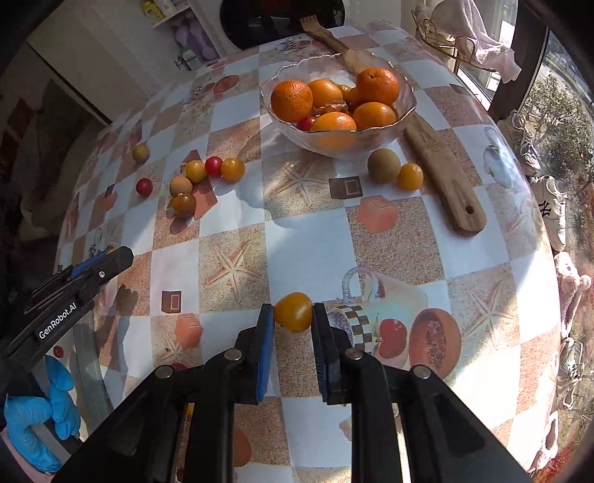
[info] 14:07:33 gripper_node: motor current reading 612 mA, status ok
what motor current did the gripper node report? 612 mA
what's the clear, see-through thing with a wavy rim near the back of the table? it's a glass bowl.
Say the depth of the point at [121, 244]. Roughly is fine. 0.22 meters.
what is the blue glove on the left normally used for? protecting the hand
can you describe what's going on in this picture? a black gripper is reaching over a sunlit table with a checked, starfish-patterned cover, and a small yellow fruit sits right by its jaws. more small fruits are scattered around, with a bowl of orange citrus and a long wooden utensil further back. a blue-gloved hand shows at the left edge, and there are some shoes off to the right.
